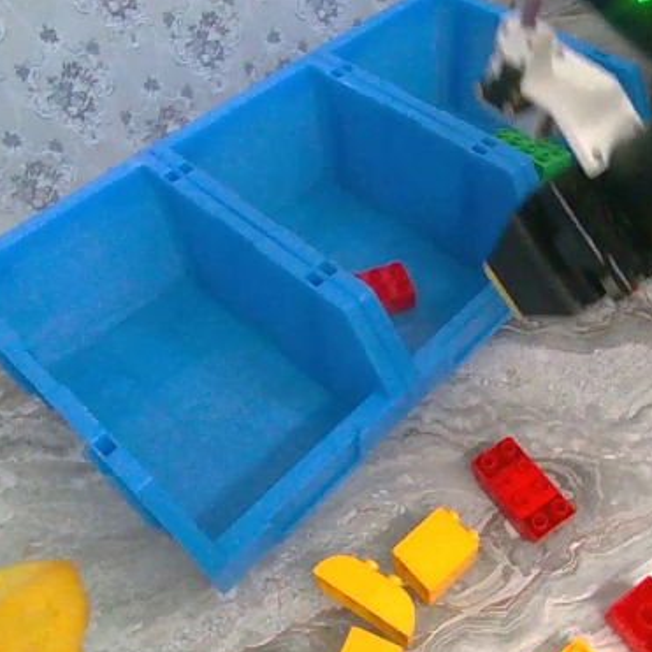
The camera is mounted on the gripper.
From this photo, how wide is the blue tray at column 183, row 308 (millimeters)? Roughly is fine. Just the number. 248
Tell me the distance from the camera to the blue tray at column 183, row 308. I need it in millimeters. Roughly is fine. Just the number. 522
